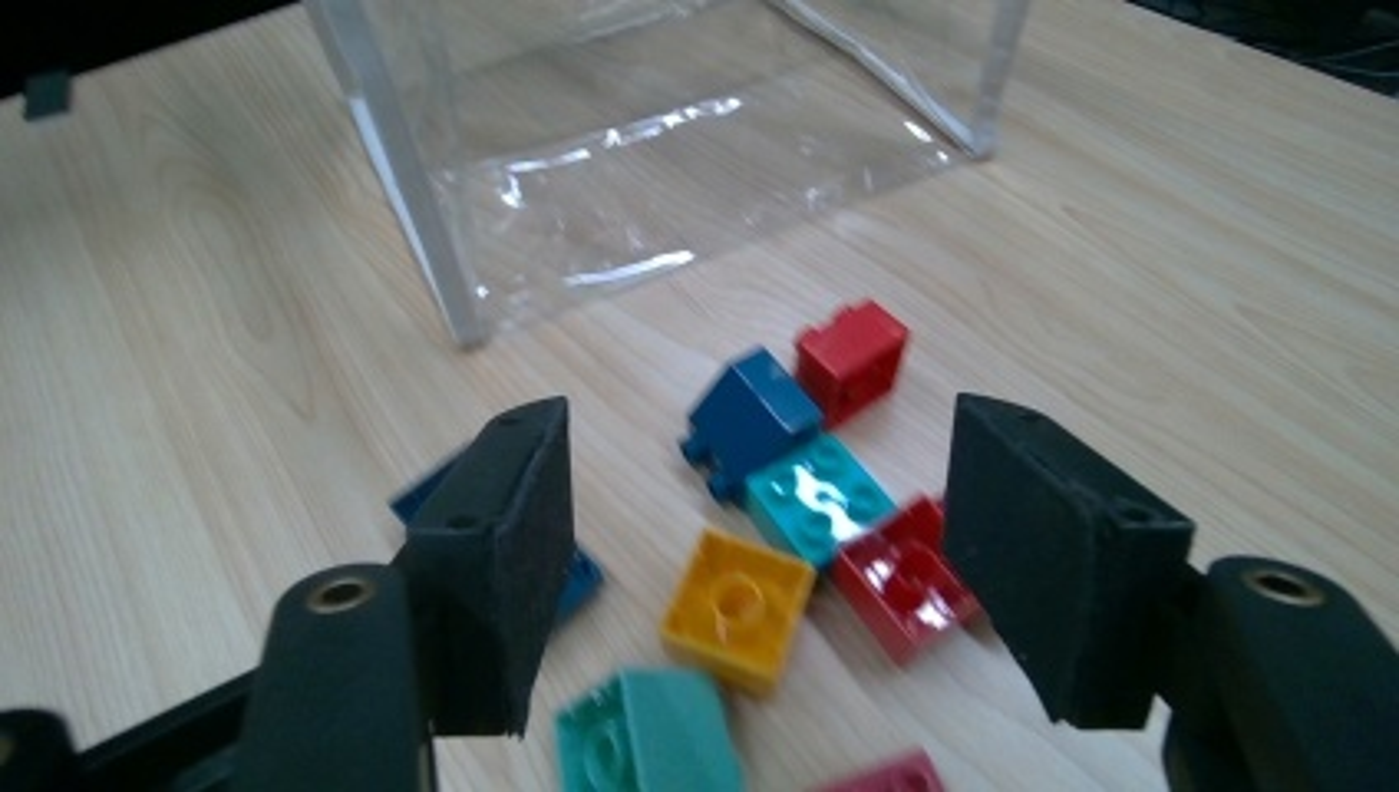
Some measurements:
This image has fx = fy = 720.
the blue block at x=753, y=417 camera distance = 21.2 centimeters
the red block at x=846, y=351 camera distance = 22.0 centimeters
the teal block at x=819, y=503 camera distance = 20.5 centimeters
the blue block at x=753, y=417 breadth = 3.0 centimeters
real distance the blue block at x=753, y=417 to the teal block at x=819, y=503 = 3.1 centimeters
